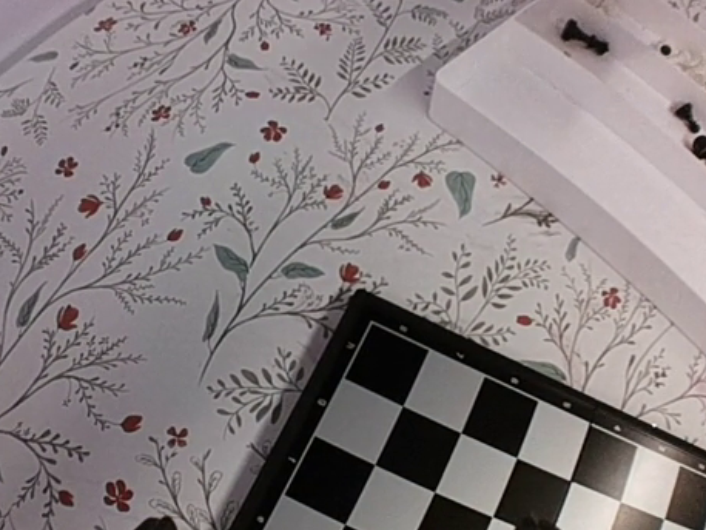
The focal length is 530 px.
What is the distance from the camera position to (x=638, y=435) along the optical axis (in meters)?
0.244

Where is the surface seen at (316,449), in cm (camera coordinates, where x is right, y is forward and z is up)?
(-1.7, 23.5, -8.6)

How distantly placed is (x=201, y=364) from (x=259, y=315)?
1.62 inches

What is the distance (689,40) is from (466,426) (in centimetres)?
40.1

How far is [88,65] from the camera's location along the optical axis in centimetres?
35.1

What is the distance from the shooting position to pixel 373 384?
24.9 centimetres

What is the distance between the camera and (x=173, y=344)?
0.881 ft

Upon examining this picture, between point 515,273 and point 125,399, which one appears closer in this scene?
point 125,399

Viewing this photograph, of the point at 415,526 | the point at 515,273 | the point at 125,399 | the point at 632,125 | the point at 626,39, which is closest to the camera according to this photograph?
the point at 415,526

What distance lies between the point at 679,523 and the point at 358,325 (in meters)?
0.208

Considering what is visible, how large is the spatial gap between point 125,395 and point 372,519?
142 millimetres

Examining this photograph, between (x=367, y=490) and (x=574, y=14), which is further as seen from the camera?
(x=574, y=14)

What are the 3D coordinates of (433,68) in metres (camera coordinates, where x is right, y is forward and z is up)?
(0.059, 0.361, 0.143)

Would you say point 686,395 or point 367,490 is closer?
point 367,490

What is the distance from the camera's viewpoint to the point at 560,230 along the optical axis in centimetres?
31.0

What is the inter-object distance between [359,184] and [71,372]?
20.0cm

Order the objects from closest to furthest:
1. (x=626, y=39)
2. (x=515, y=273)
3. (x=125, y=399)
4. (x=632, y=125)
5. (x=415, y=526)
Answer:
(x=415, y=526)
(x=125, y=399)
(x=515, y=273)
(x=632, y=125)
(x=626, y=39)

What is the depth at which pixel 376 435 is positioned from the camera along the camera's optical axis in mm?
239

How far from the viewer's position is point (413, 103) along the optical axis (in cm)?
34.4

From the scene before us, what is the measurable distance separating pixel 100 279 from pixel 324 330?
13.4 cm

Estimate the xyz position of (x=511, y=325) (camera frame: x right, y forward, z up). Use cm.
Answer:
(8.8, 28.3, -3.4)

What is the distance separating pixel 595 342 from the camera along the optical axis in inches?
11.07

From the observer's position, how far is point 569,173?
327mm
